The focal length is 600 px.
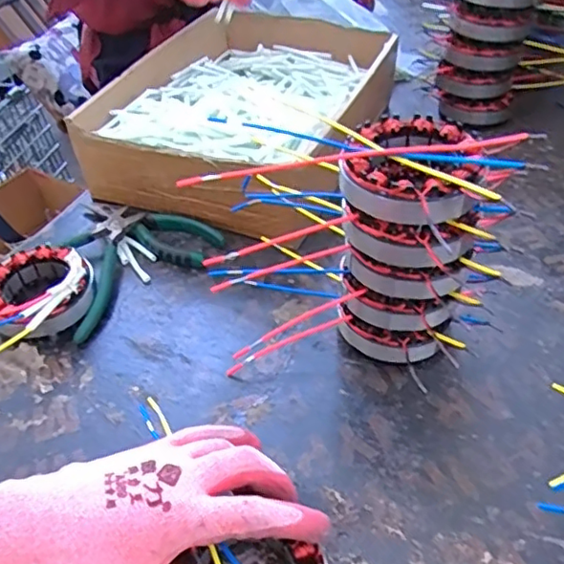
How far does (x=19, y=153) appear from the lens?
1269 millimetres

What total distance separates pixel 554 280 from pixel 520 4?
293 millimetres

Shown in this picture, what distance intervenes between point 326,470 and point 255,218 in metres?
0.238

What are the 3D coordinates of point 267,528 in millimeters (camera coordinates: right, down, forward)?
(-8, 125, 308)

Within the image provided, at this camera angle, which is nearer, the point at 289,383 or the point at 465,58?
the point at 289,383

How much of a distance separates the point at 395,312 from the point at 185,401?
0.163 meters

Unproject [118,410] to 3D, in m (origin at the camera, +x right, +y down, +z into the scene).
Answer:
(-0.117, 0.092, 0.433)

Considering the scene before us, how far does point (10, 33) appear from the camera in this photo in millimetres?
1079

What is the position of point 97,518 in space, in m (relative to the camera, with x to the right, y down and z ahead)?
(-0.087, 0.112, 0.287)

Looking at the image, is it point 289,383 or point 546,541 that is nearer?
point 546,541

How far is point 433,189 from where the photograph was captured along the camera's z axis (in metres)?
0.336

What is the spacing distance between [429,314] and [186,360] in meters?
0.185

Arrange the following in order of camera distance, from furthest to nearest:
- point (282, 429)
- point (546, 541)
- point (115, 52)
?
point (115, 52) > point (282, 429) > point (546, 541)

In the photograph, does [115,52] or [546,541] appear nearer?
[546,541]

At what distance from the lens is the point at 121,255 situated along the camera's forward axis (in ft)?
1.777

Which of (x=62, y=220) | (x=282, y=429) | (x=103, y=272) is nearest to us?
(x=282, y=429)

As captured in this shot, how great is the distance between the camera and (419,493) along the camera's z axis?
37.9 cm

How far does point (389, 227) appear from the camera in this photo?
36.6 cm

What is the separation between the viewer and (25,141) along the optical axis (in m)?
1.279

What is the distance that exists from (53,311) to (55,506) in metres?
0.205

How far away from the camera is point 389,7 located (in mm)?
954

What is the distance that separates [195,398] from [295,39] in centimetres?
50.6

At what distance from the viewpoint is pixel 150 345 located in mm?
476
